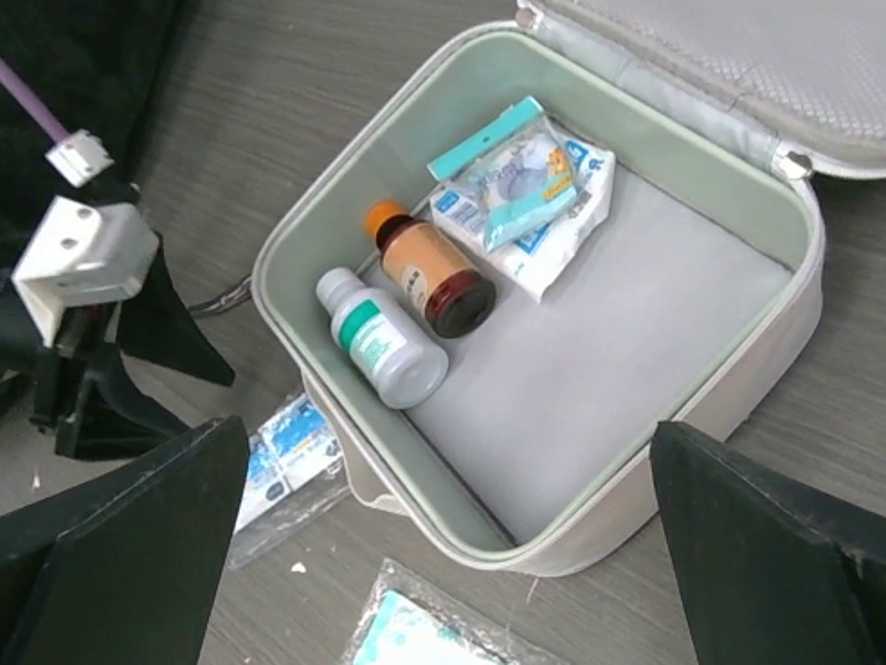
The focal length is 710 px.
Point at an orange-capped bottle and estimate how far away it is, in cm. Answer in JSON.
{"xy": [452, 296], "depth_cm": 40.0}
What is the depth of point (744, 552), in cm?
10.3
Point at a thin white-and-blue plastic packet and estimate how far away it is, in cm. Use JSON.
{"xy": [515, 170], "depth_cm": 41.3}
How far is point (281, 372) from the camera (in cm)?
49.9
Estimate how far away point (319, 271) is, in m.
0.461
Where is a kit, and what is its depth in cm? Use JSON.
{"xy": [748, 54], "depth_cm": 32.8}
